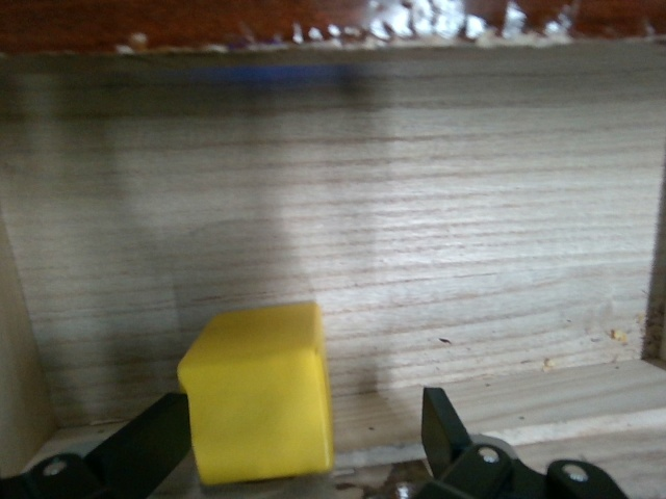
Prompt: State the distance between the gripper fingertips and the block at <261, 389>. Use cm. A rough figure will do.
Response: Around 3 cm.

